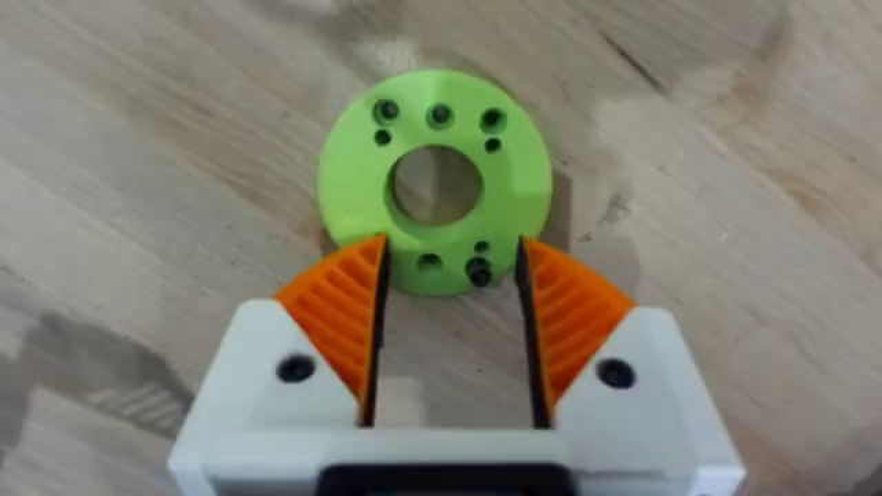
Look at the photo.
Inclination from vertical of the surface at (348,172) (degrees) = 87
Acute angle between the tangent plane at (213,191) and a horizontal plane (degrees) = 0
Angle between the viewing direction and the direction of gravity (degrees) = 21
